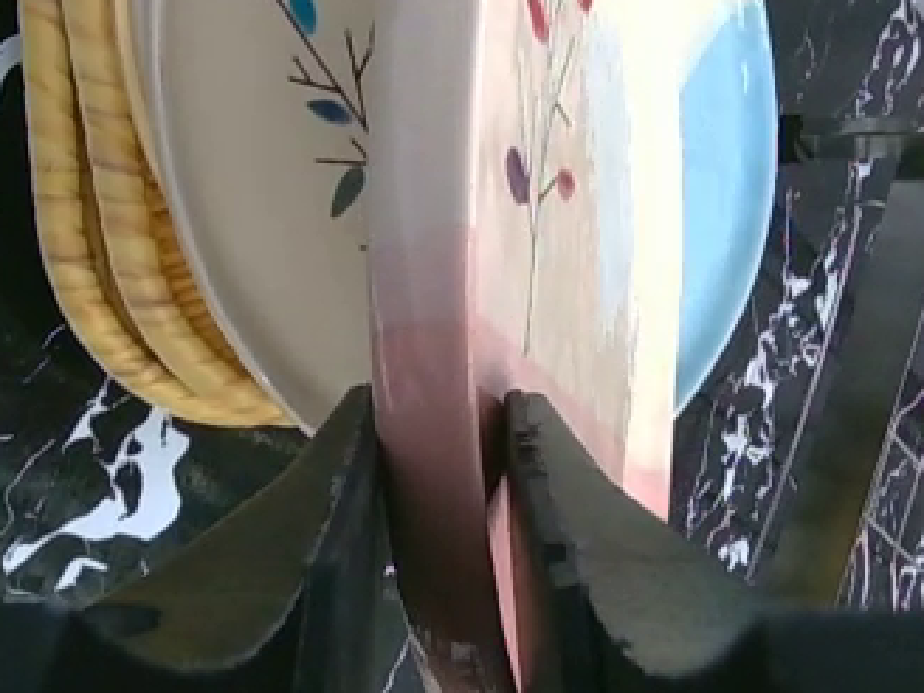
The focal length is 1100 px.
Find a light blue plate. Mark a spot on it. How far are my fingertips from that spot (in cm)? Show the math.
Where the fingertips would meet: pixel (454, 415), depth ~ 14.9 cm
Light blue plate: pixel (725, 105), depth ~ 32.4 cm
Forward = object depth - fingertip depth = 32.4 - 14.9 = 17.5 cm
Right of the fingertips ~ 7.8 cm
Down from the fingertips ~ -6.9 cm
Total distance = sqrt(forward**2 + right**2 + down**2) = sqrt(17.5**2 + 7.8**2 + (-6.9)**2) = 20.4 cm
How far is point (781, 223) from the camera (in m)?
0.514
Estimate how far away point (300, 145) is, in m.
0.220
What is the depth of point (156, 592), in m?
0.078
